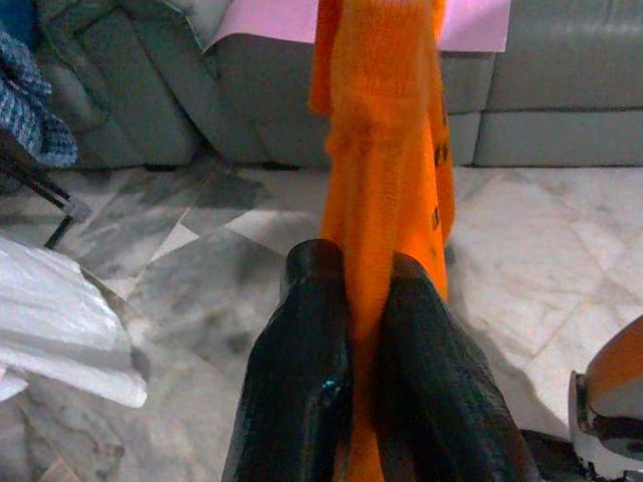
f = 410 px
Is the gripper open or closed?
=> The gripper is nearly closed, with its dark fingers pinching orange fabric between them.
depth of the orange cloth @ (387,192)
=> 67 mm
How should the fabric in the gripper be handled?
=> Keep a firm grip and lift gently.
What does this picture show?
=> A gripper with dark fingers holds a piece of orange fabric above a marble-patterned floor, with a grey sofa behind it and a white plastic-like sheet or bag at the left.
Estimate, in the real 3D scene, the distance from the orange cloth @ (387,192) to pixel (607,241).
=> 992 mm
